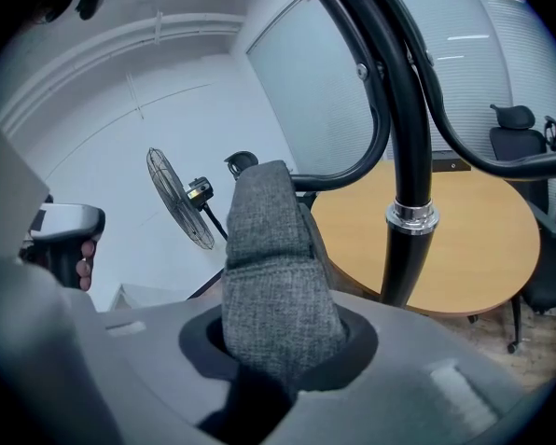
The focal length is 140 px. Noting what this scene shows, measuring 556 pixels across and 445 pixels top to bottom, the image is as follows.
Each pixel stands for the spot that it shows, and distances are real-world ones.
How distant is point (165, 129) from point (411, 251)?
179.6 centimetres

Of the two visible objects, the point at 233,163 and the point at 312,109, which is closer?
the point at 233,163

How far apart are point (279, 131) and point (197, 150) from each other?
0.99 meters

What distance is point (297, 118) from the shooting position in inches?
49.85

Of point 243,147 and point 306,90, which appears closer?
point 306,90

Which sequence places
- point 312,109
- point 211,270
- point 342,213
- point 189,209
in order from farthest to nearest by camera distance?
point 211,270 > point 312,109 > point 189,209 > point 342,213

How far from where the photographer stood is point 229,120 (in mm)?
1313

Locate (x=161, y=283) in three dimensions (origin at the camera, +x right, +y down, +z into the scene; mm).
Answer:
(-1265, 670, 1233)

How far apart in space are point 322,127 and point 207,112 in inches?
47.66

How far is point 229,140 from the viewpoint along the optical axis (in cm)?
137.3

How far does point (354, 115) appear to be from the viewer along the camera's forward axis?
88.3cm

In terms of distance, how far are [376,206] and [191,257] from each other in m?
1.69

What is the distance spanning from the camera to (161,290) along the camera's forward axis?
4.057 ft

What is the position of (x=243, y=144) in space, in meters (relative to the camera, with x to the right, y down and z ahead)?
(-0.401, -0.887, 1.450)

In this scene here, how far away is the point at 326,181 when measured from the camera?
0.339 ft

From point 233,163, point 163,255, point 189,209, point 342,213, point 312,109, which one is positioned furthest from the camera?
point 163,255

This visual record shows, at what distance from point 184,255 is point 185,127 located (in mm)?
1335

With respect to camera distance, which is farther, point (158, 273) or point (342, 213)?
point (158, 273)

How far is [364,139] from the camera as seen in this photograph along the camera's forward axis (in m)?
0.96

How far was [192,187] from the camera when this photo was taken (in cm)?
80.2

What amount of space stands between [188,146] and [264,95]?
1056 millimetres

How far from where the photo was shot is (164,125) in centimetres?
99.4

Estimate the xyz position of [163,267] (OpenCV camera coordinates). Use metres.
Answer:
(-1.211, 0.483, 1.238)
